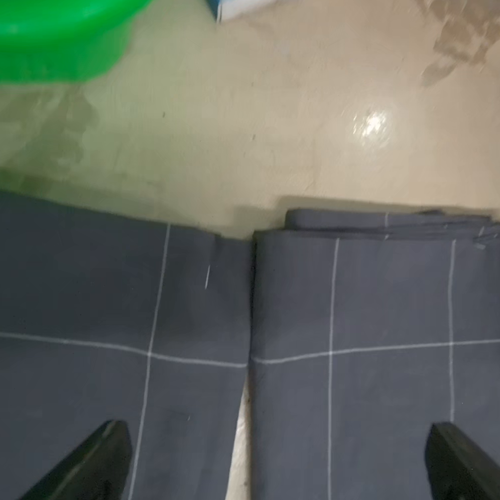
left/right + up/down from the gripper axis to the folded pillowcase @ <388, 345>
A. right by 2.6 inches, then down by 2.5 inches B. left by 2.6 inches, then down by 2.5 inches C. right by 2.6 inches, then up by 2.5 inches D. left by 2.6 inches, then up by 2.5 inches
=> A. right by 2.6 inches, then down by 2.5 inches
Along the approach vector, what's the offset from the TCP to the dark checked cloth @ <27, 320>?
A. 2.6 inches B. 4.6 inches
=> A. 2.6 inches
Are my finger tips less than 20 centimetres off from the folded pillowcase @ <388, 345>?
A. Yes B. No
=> A. Yes
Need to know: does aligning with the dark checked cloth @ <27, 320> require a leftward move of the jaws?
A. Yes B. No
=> A. Yes
